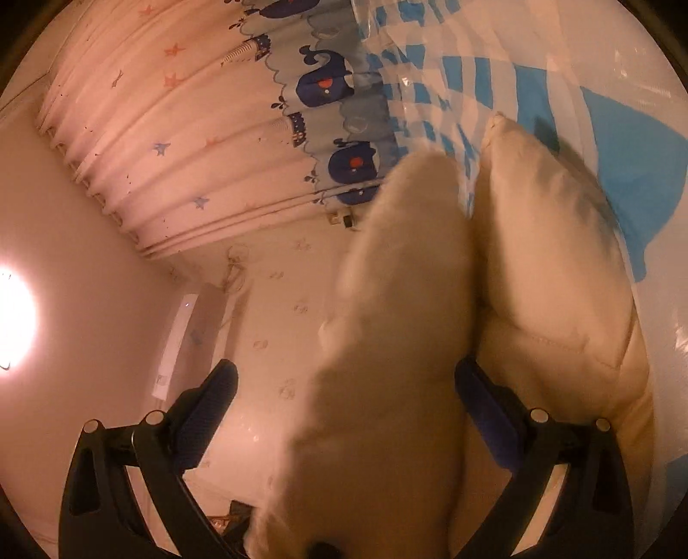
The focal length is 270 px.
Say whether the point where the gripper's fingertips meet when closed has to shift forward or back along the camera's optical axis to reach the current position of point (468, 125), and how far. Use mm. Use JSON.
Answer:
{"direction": "forward", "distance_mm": 138}

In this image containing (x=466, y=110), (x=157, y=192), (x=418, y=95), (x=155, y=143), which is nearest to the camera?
(x=466, y=110)

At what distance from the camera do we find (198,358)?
1505 mm

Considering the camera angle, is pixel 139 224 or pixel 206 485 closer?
pixel 206 485

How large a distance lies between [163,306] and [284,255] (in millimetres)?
1110

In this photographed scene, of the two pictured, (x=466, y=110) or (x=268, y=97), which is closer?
(x=466, y=110)

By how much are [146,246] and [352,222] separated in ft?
5.205

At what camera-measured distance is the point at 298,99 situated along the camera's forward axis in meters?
0.804

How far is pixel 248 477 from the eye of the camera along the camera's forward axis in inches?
43.44

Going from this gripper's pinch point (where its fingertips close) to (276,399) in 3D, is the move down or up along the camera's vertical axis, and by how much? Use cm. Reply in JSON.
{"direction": "down", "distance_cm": 59.2}

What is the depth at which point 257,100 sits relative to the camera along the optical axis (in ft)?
2.708

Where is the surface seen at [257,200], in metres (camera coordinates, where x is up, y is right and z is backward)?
(0.449, -0.451, -1.265)

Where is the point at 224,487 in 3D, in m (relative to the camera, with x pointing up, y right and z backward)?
(-1.150, -0.690, -1.077)

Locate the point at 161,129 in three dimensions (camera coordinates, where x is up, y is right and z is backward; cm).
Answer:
(77.5, -89.9, -88.9)

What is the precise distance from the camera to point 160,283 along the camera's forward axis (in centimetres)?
181.4

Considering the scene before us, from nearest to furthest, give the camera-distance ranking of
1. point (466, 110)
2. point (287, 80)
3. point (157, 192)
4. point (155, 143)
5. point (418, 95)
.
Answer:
1. point (466, 110)
2. point (418, 95)
3. point (287, 80)
4. point (155, 143)
5. point (157, 192)

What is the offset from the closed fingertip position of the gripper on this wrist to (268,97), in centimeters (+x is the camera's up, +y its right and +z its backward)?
(78.3, -30.4, -68.8)

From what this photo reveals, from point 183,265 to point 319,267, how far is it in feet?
4.033

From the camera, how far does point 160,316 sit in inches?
68.35

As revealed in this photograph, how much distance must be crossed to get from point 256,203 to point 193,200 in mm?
413

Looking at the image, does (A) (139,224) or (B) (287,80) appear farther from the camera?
(A) (139,224)

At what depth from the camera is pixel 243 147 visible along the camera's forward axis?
102.9cm

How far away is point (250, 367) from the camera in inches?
59.54

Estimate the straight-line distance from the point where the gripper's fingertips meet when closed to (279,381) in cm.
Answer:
143.4

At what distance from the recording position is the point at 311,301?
166.1 cm

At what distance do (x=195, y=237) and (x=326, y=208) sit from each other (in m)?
0.916

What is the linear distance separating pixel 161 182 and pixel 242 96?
0.735 m
